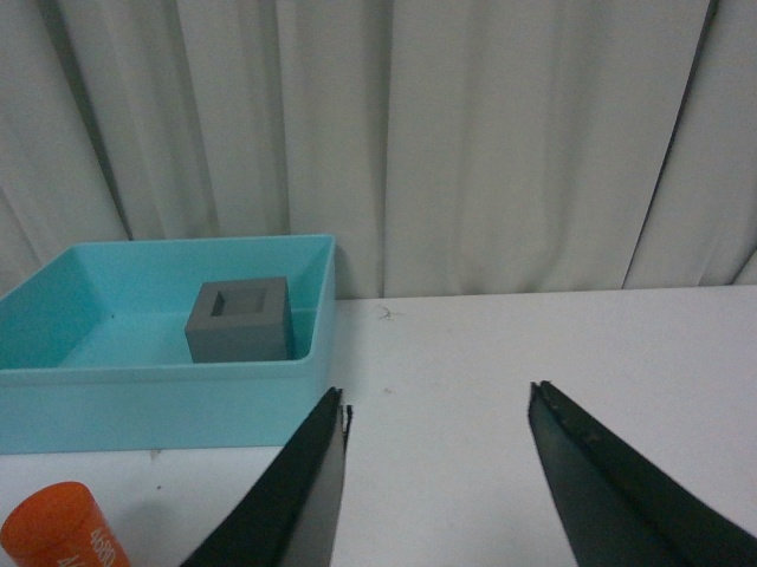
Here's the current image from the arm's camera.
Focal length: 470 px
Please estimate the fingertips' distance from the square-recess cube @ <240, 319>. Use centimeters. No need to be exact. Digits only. 37
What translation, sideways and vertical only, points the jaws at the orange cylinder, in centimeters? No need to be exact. left 20 and down 19
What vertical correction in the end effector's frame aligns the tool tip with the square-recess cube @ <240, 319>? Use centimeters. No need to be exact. down 17
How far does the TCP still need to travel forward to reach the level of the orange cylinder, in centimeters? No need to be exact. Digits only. 9
